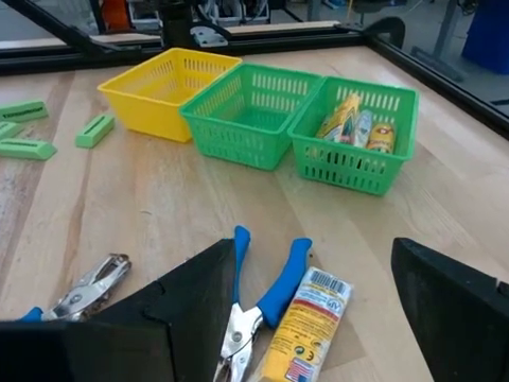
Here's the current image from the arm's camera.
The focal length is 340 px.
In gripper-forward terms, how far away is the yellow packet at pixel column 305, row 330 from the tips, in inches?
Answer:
2.8 in
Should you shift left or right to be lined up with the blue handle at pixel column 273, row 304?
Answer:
left
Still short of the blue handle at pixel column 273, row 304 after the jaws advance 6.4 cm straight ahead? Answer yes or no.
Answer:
yes
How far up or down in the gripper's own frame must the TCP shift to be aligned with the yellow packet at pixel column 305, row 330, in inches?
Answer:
down: 3.8 in
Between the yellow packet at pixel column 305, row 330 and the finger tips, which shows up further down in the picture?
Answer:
the yellow packet at pixel column 305, row 330
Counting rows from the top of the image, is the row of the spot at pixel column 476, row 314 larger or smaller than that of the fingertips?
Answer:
larger
